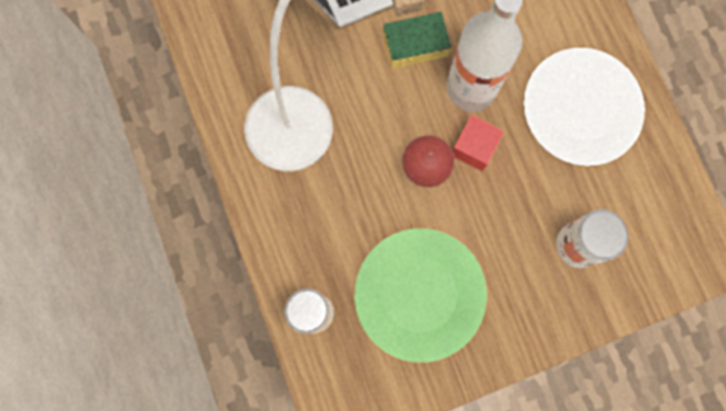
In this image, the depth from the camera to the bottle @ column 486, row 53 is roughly 887 mm.
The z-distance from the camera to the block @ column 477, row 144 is 1028 mm.
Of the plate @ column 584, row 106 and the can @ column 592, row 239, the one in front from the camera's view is the can.
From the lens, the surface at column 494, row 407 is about 1775 mm away.
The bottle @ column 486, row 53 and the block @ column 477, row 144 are 172 mm apart.
